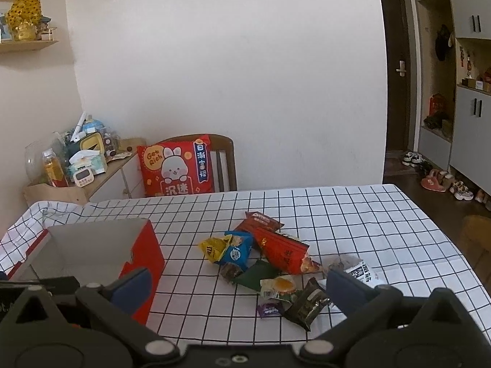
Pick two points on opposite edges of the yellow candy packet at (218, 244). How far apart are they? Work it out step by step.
Real span: about 6.2 cm
Edges: (205, 255), (232, 235)
Apparent span = sqrt((232 - 205)^2 + (255 - 235)^2) = 34 px
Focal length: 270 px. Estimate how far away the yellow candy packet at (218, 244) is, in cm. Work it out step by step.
Depth = focal length * real span / apparent span = 270 * 6.2 / 34 = 49.2 cm
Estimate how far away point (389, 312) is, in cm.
7.2
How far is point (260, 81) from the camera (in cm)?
116.2
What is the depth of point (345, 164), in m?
1.340
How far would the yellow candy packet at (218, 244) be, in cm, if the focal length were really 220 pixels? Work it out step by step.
Depth = focal length * real span / apparent span = 220 * 6.2 / 34 = 40.1 cm
